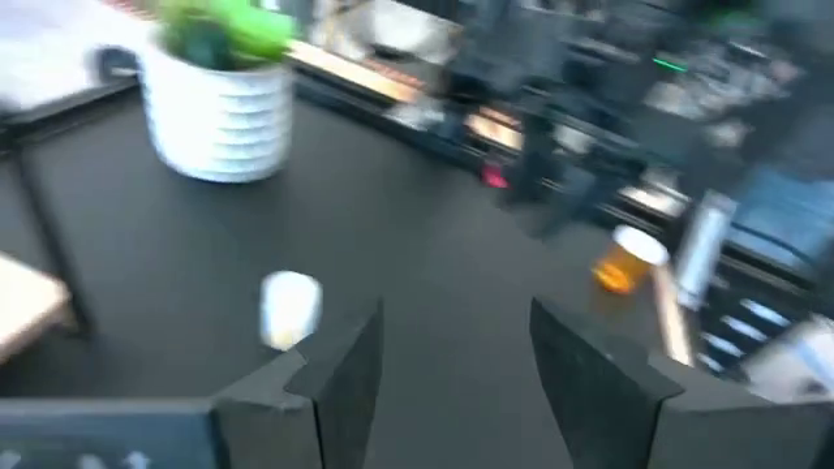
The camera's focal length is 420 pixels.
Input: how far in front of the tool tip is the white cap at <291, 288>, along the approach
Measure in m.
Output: about 0.175 m
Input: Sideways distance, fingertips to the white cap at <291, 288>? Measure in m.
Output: left 0.104 m
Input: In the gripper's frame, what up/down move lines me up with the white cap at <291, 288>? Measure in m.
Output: down 0.081 m
